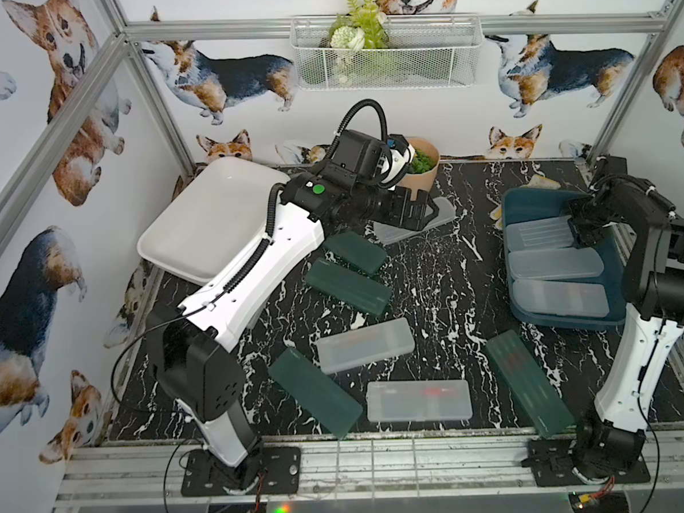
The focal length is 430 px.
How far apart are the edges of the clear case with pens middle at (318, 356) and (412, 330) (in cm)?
20.0
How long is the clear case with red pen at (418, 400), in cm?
20.4
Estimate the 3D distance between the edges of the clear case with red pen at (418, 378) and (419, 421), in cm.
7.4
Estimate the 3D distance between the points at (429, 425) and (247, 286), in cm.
52.5
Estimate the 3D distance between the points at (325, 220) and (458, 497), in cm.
56.0
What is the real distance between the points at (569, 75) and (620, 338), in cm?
69.0
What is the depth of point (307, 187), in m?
0.556
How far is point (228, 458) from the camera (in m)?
0.612
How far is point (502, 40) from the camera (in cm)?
100.7
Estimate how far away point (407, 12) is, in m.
0.952
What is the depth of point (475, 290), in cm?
98.2
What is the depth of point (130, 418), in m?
0.814
